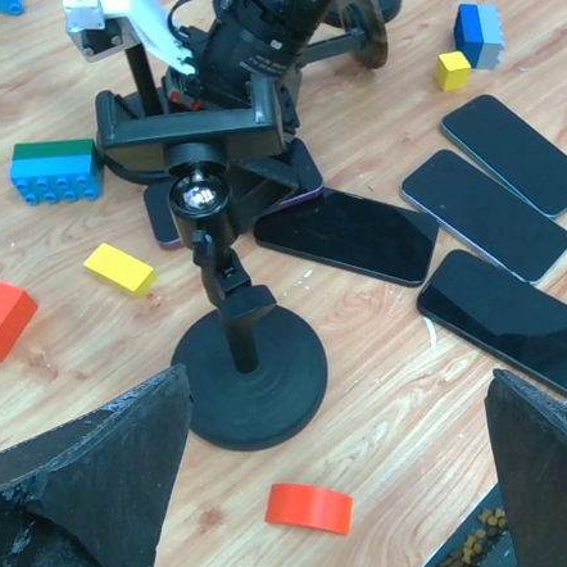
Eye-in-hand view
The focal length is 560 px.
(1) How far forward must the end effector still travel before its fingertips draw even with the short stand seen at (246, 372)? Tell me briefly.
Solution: 12.7 centimetres or so.
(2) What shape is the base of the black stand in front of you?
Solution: A round, flat disc
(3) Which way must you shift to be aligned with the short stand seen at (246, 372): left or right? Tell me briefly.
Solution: left
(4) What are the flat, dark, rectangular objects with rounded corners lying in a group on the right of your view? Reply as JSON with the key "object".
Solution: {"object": "smartphones"}
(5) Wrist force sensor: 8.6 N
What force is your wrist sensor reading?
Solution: 8.6 N
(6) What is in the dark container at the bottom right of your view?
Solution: Small brown pieces
